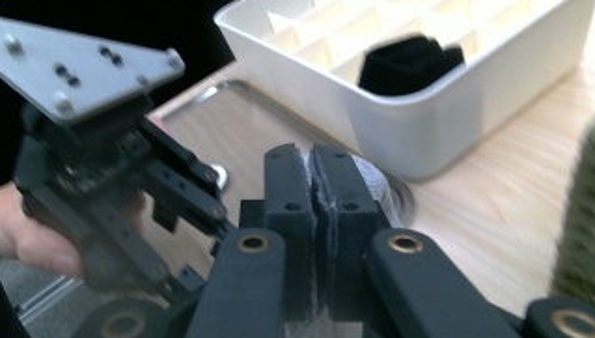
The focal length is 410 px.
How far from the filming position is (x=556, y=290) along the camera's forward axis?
18.2cm

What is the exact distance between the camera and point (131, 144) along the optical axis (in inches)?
7.97

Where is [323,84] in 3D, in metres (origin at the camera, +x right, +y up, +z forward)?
(0.018, 0.059, 0.286)

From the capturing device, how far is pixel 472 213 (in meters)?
0.255

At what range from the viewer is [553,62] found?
289mm

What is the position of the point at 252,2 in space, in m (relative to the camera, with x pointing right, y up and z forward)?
(-0.051, 0.187, 0.445)

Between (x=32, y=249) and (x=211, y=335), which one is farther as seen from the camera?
(x=32, y=249)

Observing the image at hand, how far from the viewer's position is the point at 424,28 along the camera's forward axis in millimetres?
361

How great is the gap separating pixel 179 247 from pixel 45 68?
183 mm

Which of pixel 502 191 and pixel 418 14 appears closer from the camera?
pixel 502 191

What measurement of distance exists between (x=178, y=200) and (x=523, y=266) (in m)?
0.185

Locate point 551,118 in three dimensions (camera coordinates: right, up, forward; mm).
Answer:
(175, 35, 291)

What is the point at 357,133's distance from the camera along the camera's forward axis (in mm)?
294

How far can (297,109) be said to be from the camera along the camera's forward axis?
37.6cm

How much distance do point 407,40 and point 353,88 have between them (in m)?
0.046

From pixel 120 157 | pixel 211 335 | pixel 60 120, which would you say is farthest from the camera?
pixel 120 157

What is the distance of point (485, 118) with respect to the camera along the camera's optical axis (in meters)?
0.277

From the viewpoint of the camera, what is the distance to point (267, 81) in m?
0.398

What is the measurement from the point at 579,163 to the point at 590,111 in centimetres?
19.0

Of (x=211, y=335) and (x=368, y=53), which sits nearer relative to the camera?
(x=211, y=335)

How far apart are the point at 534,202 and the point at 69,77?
0.255 meters

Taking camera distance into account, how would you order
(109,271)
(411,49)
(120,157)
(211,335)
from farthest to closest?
(411,49), (120,157), (109,271), (211,335)

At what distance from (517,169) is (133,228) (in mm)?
234
